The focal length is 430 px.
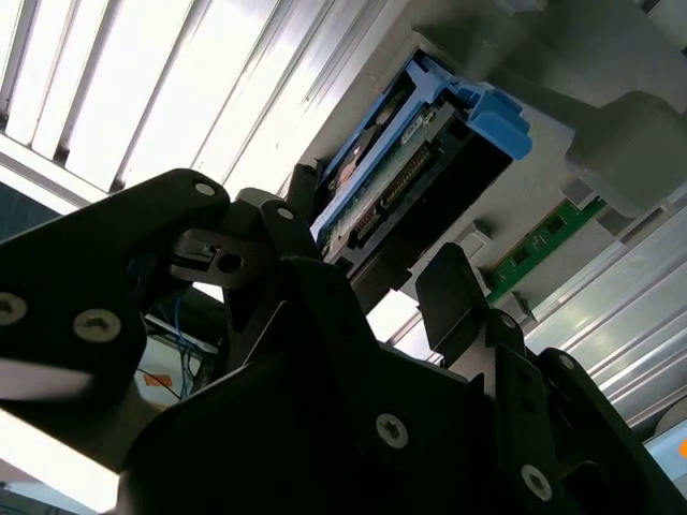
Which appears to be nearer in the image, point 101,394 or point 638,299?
point 101,394

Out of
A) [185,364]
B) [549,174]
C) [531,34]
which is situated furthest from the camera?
[185,364]

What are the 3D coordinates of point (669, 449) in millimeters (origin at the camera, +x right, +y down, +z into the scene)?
(271, 161, 348)

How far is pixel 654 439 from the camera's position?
0.351m

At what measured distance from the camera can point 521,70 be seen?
23.9 cm

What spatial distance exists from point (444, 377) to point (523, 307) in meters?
0.239

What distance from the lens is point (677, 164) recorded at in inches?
4.83

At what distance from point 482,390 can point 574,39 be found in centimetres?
22.5

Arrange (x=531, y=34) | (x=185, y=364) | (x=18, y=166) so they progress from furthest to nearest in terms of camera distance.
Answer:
(x=185, y=364), (x=18, y=166), (x=531, y=34)

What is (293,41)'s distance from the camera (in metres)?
0.242

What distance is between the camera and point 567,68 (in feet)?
0.780

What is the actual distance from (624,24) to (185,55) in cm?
24.6

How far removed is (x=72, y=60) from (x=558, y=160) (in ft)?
0.993

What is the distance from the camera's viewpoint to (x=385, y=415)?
0.067m

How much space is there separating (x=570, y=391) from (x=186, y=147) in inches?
10.09

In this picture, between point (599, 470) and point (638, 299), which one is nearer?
point (599, 470)

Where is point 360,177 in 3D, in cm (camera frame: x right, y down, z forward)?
(0.7, -2.9, 15.8)

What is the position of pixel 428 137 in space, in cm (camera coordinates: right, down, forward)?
(2.4, -3.3, 11.8)

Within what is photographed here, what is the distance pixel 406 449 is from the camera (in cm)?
6.3

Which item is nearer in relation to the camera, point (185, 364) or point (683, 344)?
point (683, 344)

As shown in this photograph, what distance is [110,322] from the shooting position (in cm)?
6.4

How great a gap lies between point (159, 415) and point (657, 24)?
0.981ft

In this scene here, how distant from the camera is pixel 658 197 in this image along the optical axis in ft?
0.421
